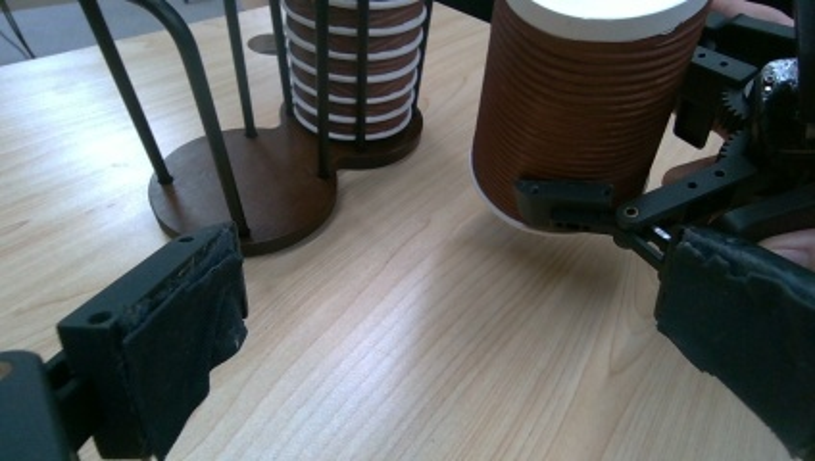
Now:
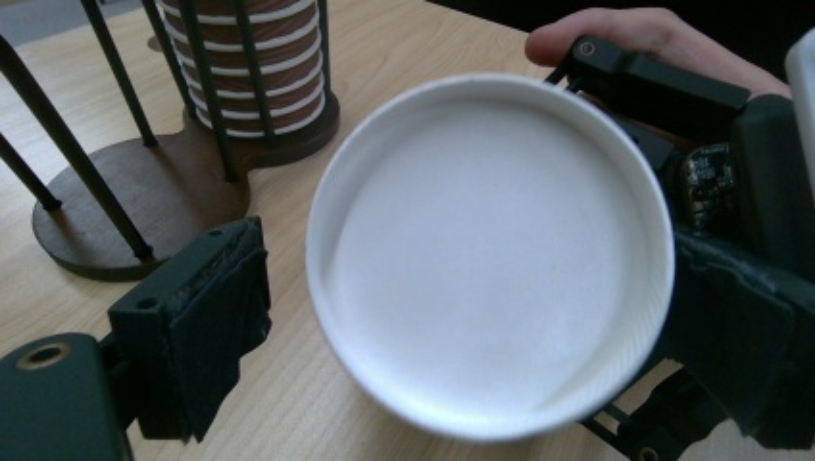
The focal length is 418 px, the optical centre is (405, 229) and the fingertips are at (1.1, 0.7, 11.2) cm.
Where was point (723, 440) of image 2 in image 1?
out of view
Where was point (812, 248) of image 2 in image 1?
out of view
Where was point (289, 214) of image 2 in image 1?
[372, 215]
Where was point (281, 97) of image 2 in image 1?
[378, 105]
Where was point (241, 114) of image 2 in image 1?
[340, 117]
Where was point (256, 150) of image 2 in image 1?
[345, 152]
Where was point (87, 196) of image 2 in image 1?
[195, 176]
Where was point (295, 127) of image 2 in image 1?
[383, 135]
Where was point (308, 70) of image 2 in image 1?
[404, 83]
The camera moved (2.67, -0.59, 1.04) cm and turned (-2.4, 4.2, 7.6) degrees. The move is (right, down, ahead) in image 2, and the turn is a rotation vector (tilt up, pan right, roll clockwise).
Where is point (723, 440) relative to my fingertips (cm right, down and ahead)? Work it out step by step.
Match in image 1: out of view, so can't triangulate
Depth: about 17.0 cm
Right of the camera: about 13.1 cm
Down from the camera: about 8.7 cm
Offset = (right, down, depth) - fingertips = (13.1, 8.7, 17.0) - (1.1, 0.7, 11.2) = (12.0, 8.0, 5.8) cm
Between the fingers? no
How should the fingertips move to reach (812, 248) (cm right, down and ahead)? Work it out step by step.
Match in image 1: out of view, so can't triangulate
Depth: about 8.6 cm
Right of the camera = (x - centre x) * depth / focal length = (812 - 405) * 8.6 / 418 = 8.4 cm
Down from the camera = (y - centre y) * depth / focal length = (248 - 229) * 8.6 / 418 = 0.4 cm
Offset = (right, down, depth) - fingertips = (8.4, 0.4, 8.6) - (1.1, 0.7, 11.2) = (7.3, -0.3, -2.6) cm
Between the fingers? no
